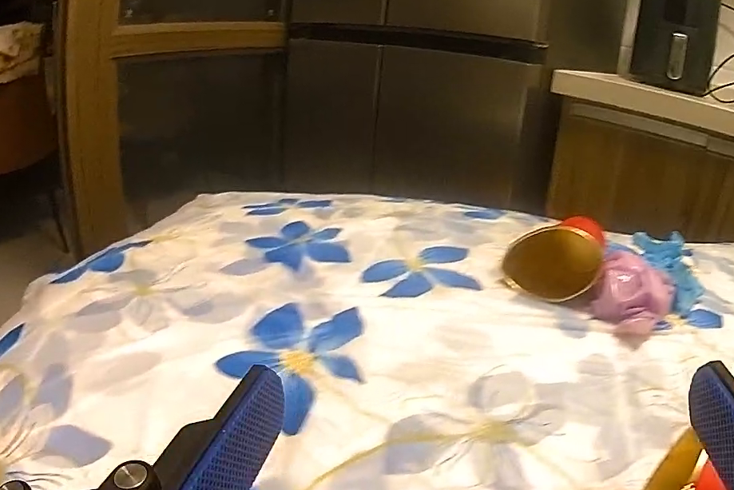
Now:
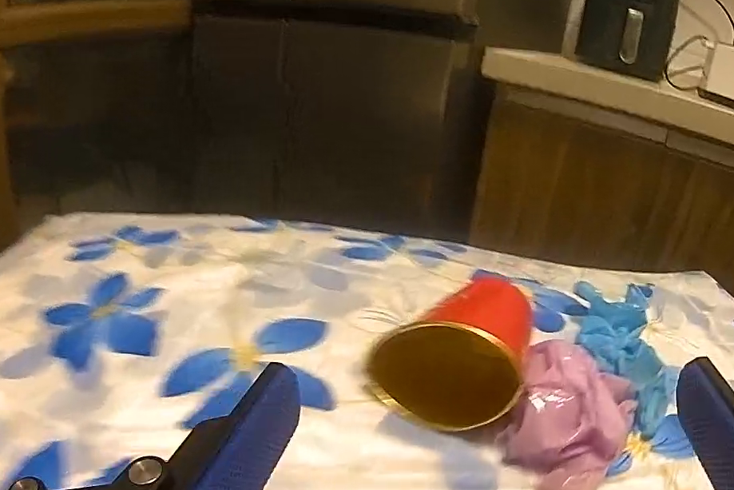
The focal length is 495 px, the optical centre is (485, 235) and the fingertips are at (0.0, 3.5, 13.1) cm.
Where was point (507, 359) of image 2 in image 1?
[595, 253]
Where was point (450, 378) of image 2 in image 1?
[557, 270]
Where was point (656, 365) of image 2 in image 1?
[689, 277]
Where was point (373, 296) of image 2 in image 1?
[494, 237]
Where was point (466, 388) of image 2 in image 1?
[567, 275]
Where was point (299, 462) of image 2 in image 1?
[465, 313]
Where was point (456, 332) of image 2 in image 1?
[563, 235]
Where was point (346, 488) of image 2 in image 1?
[496, 323]
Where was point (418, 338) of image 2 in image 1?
[538, 242]
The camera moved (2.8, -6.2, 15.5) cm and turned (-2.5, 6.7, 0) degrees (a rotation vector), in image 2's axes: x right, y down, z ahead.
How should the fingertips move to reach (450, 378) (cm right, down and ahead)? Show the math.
Same point in image 1: (557, 270)
Lens distortion: small
Without the rotation = (557, 270) rotated by (2.5, -6.7, 0) degrees = (499, 248)
Shift in y = 248 - 378 = -130 px
Pixels from centre = 248 - 235 = 13 px
Depth = (focal length * move down - pixels from centre * move ahead) / shift = (495 * (-6.2) - 13 * 15.5) / (-130) = (-3069 - 201.5) / (-130) = -3270.5 / (-130) = 25.2 cm
Right of the camera: about -1.8 cm
Down from the camera: about 7.5 cm
Offset = (right, down, depth) - fingertips = (-1.8, 7.5, 25.2) - (0.0, 3.5, 13.1) = (-1.8, 4.0, 12.1) cm
Between the fingers? no
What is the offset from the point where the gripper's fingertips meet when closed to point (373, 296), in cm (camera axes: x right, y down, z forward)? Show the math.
Same point in image 1: (494, 237)
Lens distortion: small
Without the rotation = (494, 237) rotated by (2.5, -6.7, 0) degrees = (436, 215)
Shift in y = 215 - 296 = -81 px
Pixels from centre = 215 - 235 = -20 px
Depth = (focal length * move down - pixels from centre * move ahead) / shift = (495 * (-6.2) - (-20) * 15.5) / (-81) = (-3069 - (-310)) / (-81) = -2759 / (-81) = 34.1 cm
Right of the camera: about -7.9 cm
Down from the camera: about 4.3 cm
Offset = (right, down, depth) - fingertips = (-7.9, 4.3, 34.1) - (0.0, 3.5, 13.1) = (-7.9, 0.8, 21.0) cm
Between the fingers? no
